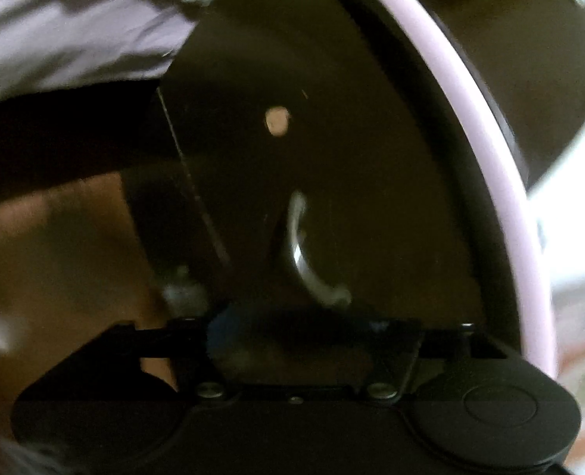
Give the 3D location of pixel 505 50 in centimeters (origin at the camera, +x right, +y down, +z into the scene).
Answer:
(33.9, -30.3, 29.3)

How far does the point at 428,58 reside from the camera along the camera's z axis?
10.1cm

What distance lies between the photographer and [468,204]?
11.5 cm

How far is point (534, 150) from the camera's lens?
0.323m

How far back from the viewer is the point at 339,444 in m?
0.040

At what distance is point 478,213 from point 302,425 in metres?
0.116

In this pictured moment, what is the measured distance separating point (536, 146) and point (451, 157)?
38.6 centimetres

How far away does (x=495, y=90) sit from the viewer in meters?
0.335

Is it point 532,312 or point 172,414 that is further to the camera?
point 532,312

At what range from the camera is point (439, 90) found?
104mm

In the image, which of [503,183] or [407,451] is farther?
[503,183]

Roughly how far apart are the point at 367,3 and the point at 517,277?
152 mm

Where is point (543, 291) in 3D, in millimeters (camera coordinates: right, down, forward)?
(123, 27, 100)

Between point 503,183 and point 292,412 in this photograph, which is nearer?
point 292,412

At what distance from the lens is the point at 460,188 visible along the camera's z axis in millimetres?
117

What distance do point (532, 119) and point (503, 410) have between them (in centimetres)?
48.0

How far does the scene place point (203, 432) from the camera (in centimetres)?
4.2
